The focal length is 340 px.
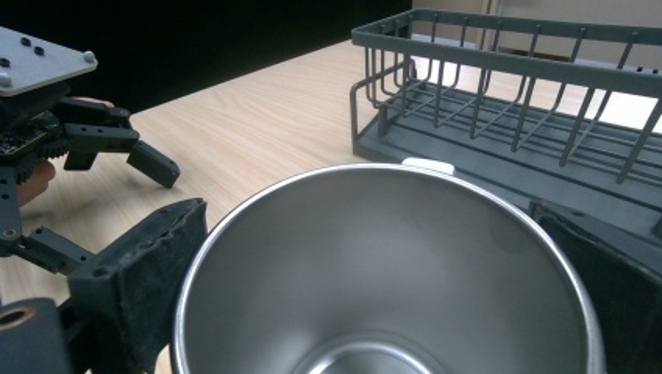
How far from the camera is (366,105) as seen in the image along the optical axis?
395 mm

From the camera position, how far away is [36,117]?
21.7 centimetres

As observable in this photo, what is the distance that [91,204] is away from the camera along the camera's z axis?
27.4 cm

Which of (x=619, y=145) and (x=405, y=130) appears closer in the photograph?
(x=619, y=145)

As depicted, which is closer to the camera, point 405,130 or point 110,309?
point 110,309

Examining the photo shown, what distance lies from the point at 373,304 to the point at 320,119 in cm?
28.8

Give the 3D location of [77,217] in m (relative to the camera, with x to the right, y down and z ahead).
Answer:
(-0.197, 0.024, 0.262)

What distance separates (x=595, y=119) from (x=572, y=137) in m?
0.078

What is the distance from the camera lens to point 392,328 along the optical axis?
0.331 feet

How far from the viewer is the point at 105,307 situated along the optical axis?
0.055m

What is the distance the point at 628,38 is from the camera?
0.692 ft

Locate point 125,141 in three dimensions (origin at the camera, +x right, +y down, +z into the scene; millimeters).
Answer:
(-158, -35, 260)

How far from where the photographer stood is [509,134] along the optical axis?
249mm

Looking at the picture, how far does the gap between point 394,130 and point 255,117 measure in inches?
6.80

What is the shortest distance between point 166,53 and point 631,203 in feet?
2.905

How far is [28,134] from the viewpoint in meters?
0.209

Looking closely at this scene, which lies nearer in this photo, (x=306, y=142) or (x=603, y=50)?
(x=306, y=142)

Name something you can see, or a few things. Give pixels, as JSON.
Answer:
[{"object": "cup", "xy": [383, 273]}, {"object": "basket", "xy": [506, 100]}]
